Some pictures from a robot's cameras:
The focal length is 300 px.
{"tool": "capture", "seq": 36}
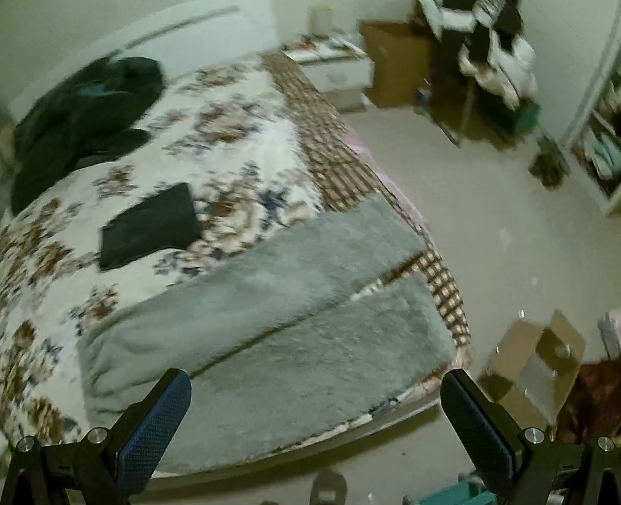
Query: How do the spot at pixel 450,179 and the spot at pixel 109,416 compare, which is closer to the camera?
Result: The spot at pixel 109,416.
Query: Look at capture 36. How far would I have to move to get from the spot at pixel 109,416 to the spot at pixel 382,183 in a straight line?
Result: 0.856 m.
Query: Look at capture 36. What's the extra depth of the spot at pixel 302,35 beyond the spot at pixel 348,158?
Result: 0.697 m.
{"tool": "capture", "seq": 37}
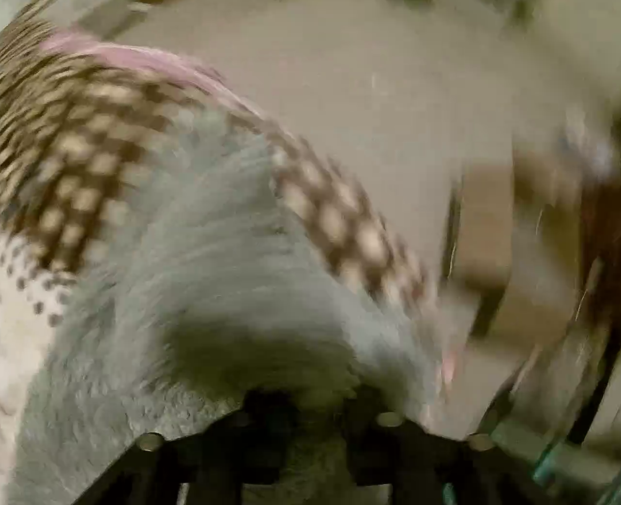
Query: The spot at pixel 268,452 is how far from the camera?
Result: 0.067 m.
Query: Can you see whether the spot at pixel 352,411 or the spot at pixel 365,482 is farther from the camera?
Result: The spot at pixel 352,411.
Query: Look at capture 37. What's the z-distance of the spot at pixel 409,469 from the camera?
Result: 0.049 m.
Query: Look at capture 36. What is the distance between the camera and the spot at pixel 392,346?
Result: 0.531 m.
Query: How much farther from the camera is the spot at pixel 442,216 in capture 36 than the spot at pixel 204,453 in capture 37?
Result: 1.247 m.
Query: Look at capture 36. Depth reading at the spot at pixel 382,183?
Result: 0.739 m.
